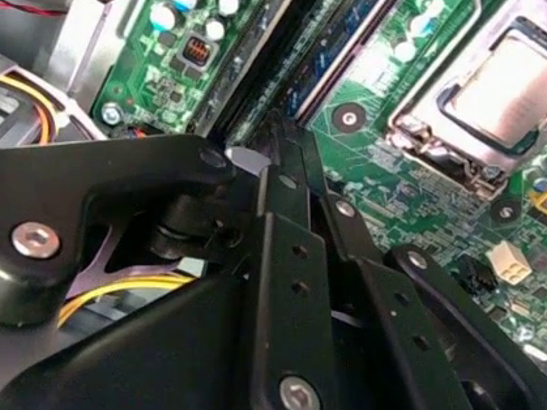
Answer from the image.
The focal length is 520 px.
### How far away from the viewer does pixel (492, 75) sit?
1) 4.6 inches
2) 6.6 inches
2)

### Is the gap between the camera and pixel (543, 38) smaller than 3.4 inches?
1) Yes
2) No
2)

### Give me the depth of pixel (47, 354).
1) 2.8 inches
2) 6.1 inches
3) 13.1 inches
1)

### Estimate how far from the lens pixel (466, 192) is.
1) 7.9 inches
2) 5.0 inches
1)

